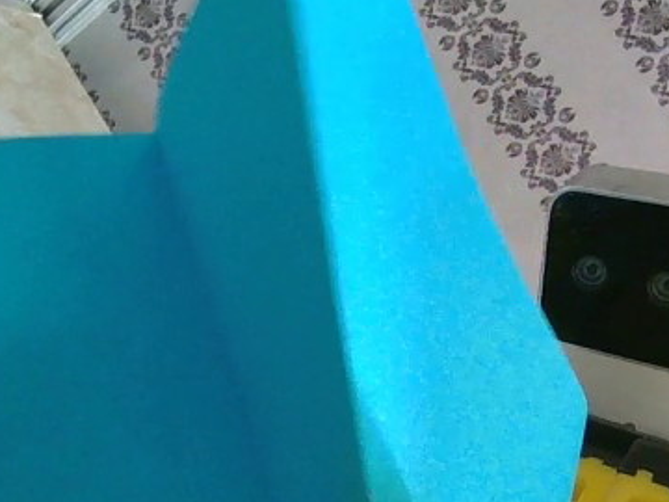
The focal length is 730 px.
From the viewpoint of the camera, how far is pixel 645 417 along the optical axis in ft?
0.593

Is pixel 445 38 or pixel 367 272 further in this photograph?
pixel 445 38

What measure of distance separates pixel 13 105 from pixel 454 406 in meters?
0.614

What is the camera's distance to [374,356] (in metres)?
0.091

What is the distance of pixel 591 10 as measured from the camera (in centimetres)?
65.0

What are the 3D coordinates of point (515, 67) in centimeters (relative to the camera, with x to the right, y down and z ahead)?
(16.7, -16.8, 67.6)

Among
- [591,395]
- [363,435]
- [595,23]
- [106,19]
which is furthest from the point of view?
[106,19]

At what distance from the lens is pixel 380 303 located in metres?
0.092

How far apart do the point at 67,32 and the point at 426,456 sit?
2.680 ft

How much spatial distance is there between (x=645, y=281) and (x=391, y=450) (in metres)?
0.101

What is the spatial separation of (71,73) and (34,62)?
49 millimetres

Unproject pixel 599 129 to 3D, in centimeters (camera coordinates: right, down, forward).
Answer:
(24.0, -11.0, 65.6)

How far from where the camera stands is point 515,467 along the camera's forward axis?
0.107 metres

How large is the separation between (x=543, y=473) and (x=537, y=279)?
0.596 meters

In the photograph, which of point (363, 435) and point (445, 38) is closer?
point (363, 435)

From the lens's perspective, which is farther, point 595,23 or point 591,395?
point 595,23

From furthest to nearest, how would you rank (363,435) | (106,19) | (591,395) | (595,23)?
1. (106,19)
2. (595,23)
3. (591,395)
4. (363,435)

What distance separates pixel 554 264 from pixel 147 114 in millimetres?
689

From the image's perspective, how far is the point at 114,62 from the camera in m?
0.809

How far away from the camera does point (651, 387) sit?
178mm

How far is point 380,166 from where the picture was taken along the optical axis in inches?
3.73

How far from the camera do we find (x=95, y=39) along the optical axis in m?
0.814

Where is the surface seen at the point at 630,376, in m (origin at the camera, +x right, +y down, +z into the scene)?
(0.075, 0.032, 0.179)
